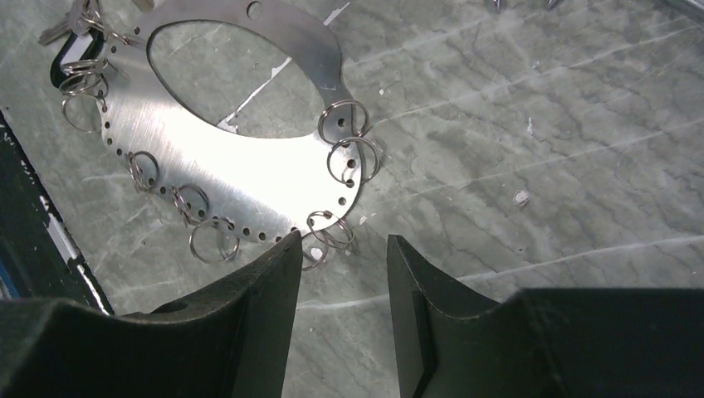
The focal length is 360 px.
* **pixel (248, 55) depth (from camera):** 7 inches
* **pixel (558, 108) vs pixel (113, 124) farther:** pixel (113, 124)
* **pixel (655, 46) observed depth:** 5 inches
* **sensor-to-pixel (325, 327) distance:** 7 inches
